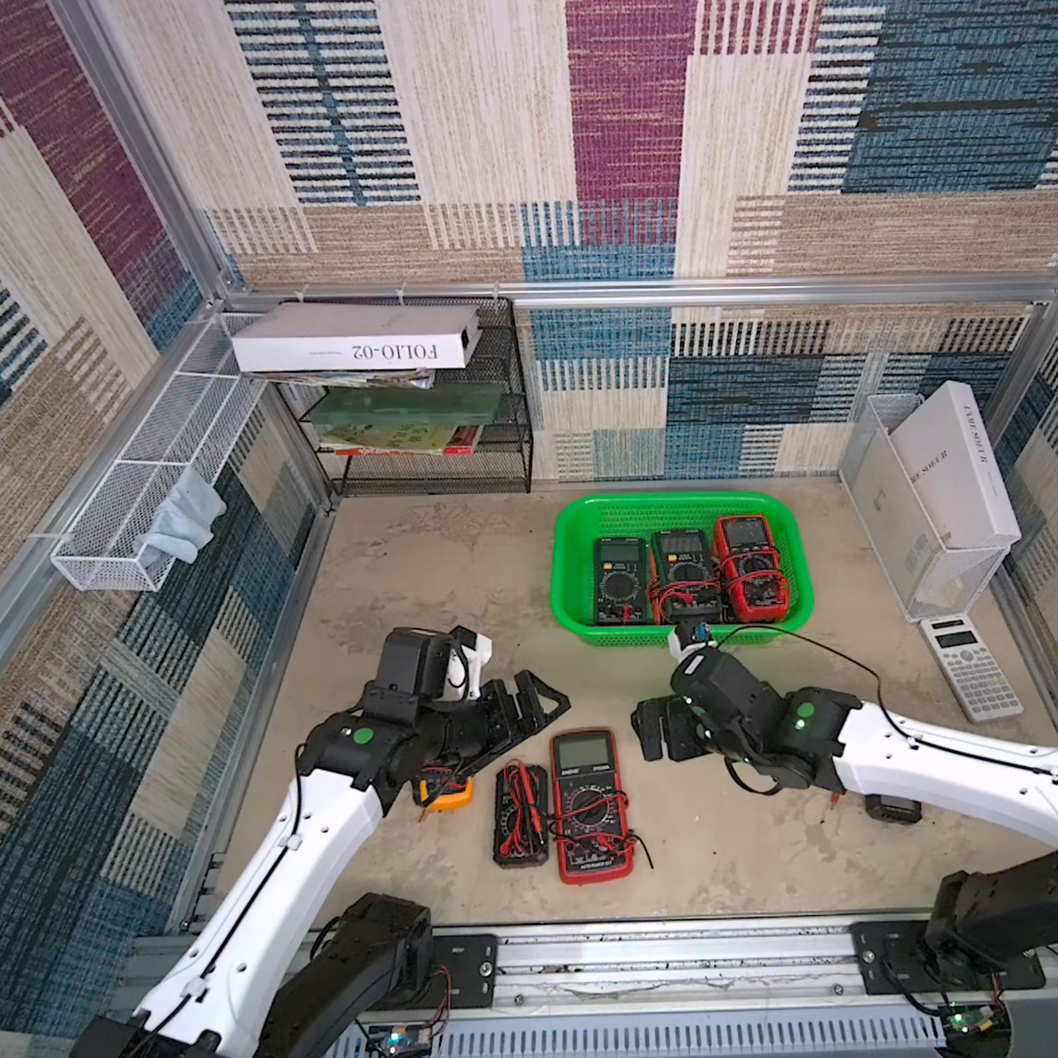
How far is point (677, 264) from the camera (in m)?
0.952
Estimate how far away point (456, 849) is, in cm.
83.8
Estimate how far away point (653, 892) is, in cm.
80.7
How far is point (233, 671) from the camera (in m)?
0.980
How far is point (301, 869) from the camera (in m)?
0.464
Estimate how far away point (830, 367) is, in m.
1.099
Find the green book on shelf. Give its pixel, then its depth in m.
(339, 405), 1.003 m
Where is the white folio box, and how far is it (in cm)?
(449, 335), 80.7 cm
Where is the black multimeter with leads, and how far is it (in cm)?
(520, 791), 84.2 cm
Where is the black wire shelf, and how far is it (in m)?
(450, 433), 1.041 m
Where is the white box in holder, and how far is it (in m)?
(943, 453), 0.986 m
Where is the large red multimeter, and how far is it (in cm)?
(590, 804), 83.2 cm
